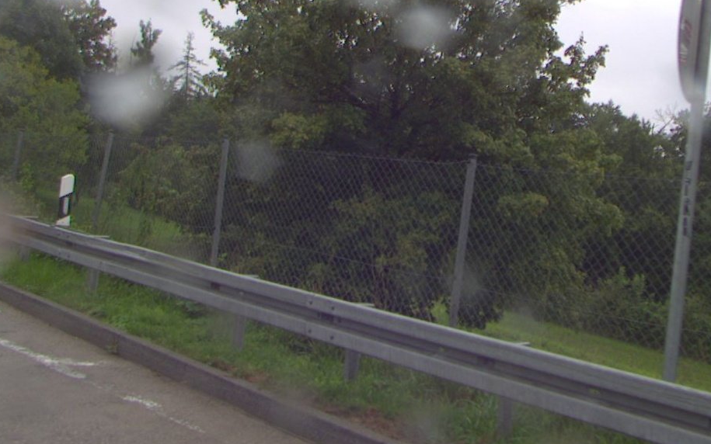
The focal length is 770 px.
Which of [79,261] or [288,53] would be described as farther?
[288,53]

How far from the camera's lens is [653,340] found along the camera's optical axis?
4065 centimetres

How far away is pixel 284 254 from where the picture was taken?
13587 mm

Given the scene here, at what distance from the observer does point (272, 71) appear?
13.4 meters

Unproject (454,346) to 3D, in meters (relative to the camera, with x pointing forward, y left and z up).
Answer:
(36.96, -4.84, -5.77)

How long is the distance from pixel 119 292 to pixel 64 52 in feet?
130

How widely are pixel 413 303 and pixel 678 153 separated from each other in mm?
63710

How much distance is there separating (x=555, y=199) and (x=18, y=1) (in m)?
37.0

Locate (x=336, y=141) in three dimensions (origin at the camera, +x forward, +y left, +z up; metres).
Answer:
(14.43, 0.35, 1.46)

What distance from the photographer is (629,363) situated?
35046 millimetres

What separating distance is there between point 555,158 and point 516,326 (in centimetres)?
2844

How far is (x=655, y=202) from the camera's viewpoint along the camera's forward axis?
2323 inches

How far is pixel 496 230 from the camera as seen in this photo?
1310 centimetres

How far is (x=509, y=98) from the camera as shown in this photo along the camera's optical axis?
1355 centimetres

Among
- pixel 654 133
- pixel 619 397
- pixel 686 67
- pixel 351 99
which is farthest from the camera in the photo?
pixel 654 133

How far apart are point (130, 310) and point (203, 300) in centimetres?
151

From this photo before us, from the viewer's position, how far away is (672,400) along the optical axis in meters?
30.7

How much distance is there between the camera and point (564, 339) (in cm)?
3902

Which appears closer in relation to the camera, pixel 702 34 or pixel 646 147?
pixel 702 34

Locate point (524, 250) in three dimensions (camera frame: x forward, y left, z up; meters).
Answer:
(13.30, -2.95, -0.47)

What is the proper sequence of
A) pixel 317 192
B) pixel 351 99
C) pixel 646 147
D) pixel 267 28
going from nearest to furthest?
pixel 267 28 → pixel 351 99 → pixel 317 192 → pixel 646 147

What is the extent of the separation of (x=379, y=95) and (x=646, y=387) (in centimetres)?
2268

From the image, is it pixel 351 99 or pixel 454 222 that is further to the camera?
pixel 351 99
